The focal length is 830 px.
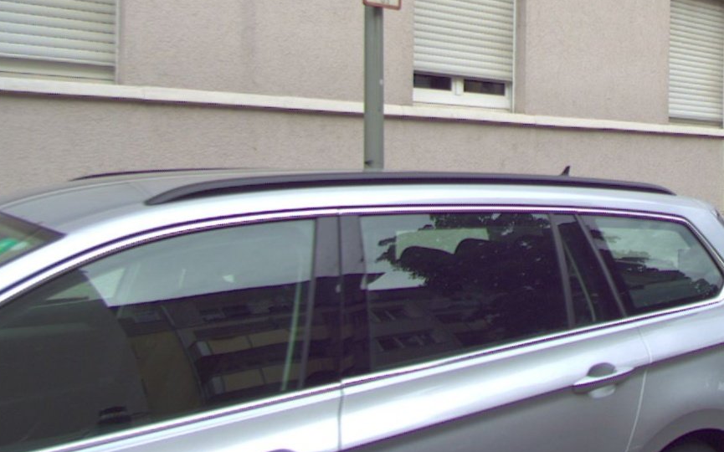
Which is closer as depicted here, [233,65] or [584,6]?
[233,65]

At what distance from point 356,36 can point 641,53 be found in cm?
325

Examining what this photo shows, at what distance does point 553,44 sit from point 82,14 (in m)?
3.95

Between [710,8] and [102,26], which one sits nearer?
[102,26]

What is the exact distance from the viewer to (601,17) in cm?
770

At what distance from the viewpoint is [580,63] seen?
24.8 ft

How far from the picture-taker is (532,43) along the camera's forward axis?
7.28 meters

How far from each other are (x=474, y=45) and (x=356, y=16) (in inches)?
49.3

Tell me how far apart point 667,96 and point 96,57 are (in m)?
5.47

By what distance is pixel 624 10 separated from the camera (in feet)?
25.6

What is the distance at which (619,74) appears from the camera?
784 cm

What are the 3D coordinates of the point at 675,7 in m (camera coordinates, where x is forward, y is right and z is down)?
(8.44, 3.36, -2.27)

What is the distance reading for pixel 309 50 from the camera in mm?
6219

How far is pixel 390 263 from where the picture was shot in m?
3.65

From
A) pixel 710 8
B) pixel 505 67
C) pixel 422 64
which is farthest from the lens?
pixel 710 8

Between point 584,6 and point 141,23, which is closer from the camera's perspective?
point 141,23

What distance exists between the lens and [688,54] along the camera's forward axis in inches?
338

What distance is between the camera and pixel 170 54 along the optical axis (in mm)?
5731

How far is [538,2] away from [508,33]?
15.0 inches

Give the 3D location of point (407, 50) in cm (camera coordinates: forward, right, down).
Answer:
(661, 37, -134)

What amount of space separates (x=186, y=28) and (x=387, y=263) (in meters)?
2.87

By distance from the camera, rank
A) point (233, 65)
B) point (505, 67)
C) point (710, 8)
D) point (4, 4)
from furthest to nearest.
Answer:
point (710, 8) → point (505, 67) → point (233, 65) → point (4, 4)

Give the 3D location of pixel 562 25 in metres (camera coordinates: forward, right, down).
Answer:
(7.44, 1.86, -1.79)
